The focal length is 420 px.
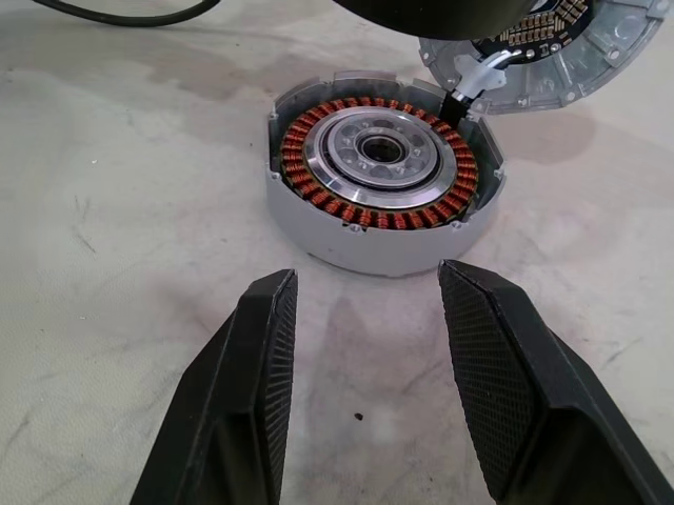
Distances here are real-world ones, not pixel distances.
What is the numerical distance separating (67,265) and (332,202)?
0.102 m

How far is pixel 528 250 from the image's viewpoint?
172 millimetres

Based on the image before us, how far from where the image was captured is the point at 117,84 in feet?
0.727

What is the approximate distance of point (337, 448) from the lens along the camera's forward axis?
0.126m

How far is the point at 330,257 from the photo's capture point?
0.492ft

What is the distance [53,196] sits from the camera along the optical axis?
17.4cm

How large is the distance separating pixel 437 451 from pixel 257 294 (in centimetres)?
8.2

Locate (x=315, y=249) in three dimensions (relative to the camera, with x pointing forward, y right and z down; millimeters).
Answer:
(152, -6, 0)

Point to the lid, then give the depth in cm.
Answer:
[558, 58], 15.1 cm

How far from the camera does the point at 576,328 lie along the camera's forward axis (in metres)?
0.153

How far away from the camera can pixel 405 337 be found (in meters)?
0.148

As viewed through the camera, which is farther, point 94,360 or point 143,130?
point 143,130

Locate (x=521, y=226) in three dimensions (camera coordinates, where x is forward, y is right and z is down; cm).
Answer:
(17.9, 8.2, -1.0)

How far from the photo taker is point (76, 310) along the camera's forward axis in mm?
145

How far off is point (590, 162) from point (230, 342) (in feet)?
0.686

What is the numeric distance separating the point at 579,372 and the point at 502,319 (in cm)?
1.4

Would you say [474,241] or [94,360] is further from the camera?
[474,241]
